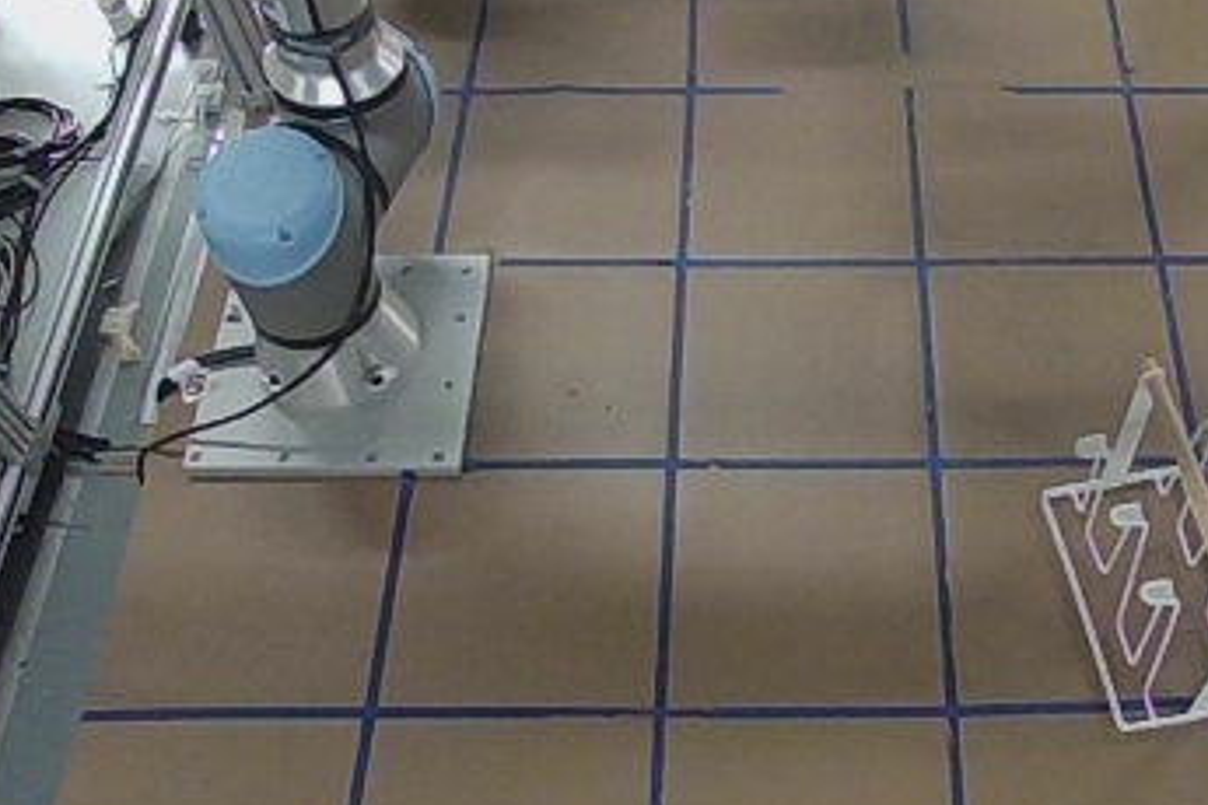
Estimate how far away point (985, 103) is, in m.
1.406
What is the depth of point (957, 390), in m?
1.220
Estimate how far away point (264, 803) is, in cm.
102.8
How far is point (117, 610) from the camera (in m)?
1.116
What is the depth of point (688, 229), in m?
1.321
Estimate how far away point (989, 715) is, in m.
1.058
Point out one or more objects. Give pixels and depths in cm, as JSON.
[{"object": "white wire cup rack", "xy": [1150, 540], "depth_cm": 114.0}]
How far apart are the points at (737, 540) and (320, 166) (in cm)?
46.0
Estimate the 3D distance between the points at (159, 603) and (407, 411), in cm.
27.0
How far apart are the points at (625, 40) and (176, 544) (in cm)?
74.0
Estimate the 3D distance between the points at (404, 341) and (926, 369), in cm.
48.7
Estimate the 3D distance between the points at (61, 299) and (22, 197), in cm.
22.6
